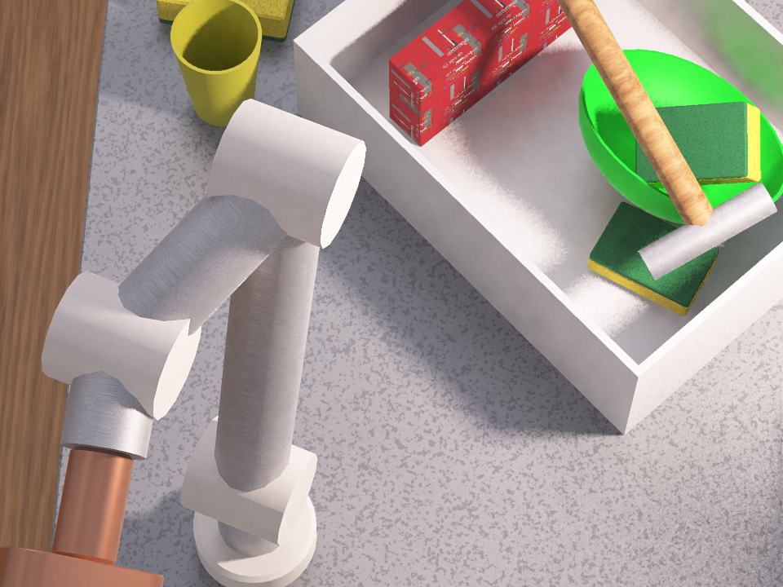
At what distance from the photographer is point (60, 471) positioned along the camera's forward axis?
199.7 cm

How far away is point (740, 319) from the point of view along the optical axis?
6.604 ft

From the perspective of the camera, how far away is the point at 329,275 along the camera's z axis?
6.797 ft

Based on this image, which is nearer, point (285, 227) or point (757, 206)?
point (285, 227)

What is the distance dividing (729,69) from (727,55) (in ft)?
0.059

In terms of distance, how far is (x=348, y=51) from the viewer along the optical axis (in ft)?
6.907

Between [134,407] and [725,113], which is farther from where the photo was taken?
[725,113]

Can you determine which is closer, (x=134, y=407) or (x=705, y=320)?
(x=134, y=407)

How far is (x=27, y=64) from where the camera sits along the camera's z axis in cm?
311.7

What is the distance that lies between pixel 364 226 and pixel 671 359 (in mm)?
303

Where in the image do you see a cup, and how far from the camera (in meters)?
[218,49], 2.117 meters

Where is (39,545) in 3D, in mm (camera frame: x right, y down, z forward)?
(-402, 287, 2850)

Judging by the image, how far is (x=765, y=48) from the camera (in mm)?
2056

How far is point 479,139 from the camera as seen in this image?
212.4 centimetres

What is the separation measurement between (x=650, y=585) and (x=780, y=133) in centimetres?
42.3

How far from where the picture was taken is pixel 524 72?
215.1cm

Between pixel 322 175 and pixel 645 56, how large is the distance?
61.6 cm

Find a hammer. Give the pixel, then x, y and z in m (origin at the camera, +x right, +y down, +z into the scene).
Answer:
[663,154], at (0.213, -0.109, 1.959)

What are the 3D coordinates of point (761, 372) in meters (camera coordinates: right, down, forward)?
(0.302, 0.064, 2.037)
